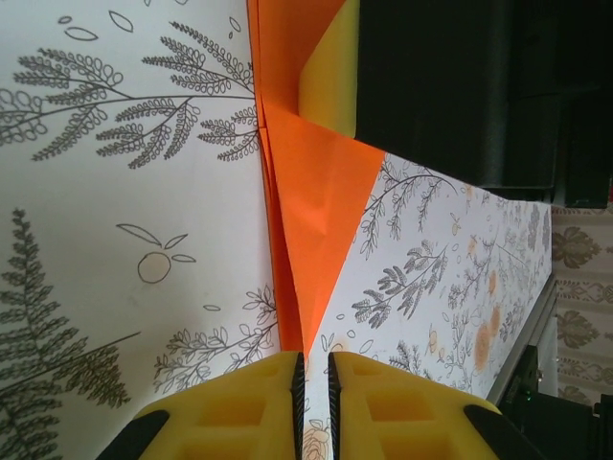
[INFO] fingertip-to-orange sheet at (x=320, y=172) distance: 3 inches
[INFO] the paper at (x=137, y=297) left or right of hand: left
